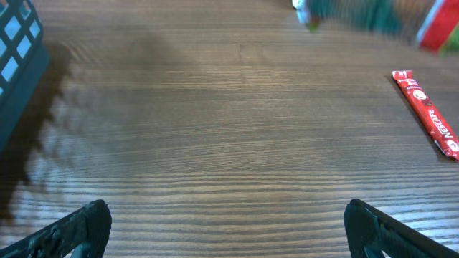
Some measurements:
[request] What's the fingertip-to-target distance if the target is the slim red stick sachet?
A) 78cm
B) 7cm
C) 35cm
D) 16cm
[reply] C
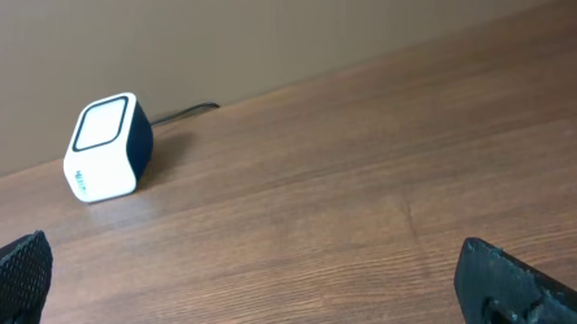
[request] What's the fingertip-to-target distance if the target is the scanner?
A) 26cm
B) 16cm
C) 71cm
D) 43cm
[reply] D
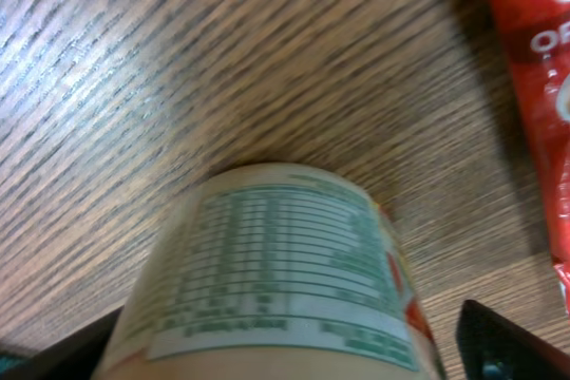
[request] What's the fingertip-to-target distance if the target is the container at pixel x=279, y=274?
A) 6cm
B) 9cm
C) 4cm
[reply] C
